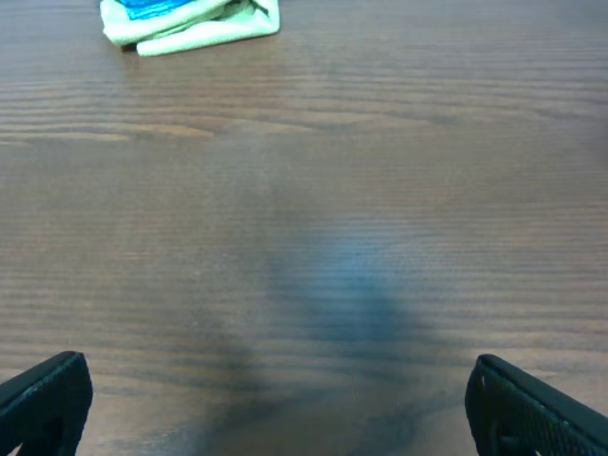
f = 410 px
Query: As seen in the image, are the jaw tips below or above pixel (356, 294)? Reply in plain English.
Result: The jaw tips appear below pixel (356, 294) in the image.
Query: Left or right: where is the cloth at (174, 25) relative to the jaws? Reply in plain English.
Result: Horizontally, the cloth at (174, 25) is offset from the gripper to the left.
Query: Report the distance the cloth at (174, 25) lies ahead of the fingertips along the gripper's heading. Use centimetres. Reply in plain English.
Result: Along the tool axis, the cloth at (174, 25) sits beyond the tool tip by 32.1 cm.
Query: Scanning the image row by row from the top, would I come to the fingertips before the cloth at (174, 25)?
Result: No.
